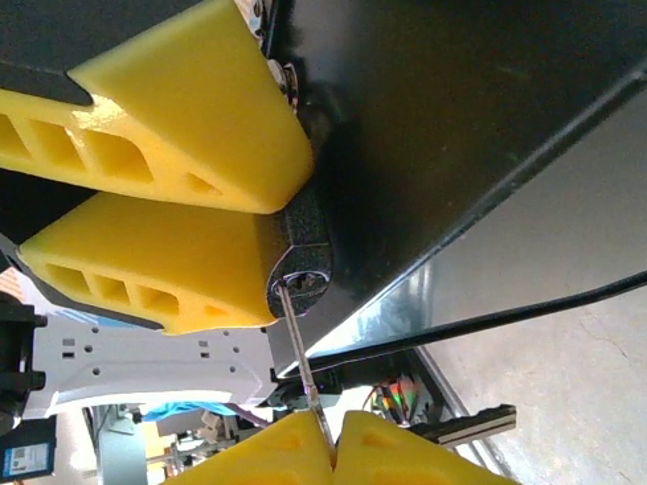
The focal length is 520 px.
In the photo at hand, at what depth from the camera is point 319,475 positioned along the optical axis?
0.069 m

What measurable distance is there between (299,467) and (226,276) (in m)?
0.056

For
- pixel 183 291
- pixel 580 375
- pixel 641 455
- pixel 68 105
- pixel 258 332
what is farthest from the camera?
pixel 258 332

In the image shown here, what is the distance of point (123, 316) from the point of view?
13.5 cm

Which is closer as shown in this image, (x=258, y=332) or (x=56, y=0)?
(x=56, y=0)

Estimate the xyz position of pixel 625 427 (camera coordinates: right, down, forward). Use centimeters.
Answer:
(15.4, 9.5, 26.3)

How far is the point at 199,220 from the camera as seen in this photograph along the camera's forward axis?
12.8cm

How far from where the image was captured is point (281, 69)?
0.114 m

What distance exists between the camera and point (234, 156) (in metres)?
0.090

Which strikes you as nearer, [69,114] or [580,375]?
[69,114]

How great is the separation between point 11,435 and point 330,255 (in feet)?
3.258

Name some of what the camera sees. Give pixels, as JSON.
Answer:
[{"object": "key", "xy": [302, 361]}]

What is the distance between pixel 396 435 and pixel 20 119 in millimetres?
82

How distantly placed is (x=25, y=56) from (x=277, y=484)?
0.075 m

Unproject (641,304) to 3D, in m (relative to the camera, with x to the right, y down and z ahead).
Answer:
(0.151, 0.030, 0.245)

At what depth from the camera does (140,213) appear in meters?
0.129

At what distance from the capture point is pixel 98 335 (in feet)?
1.306

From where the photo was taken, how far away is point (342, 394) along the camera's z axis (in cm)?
50.9
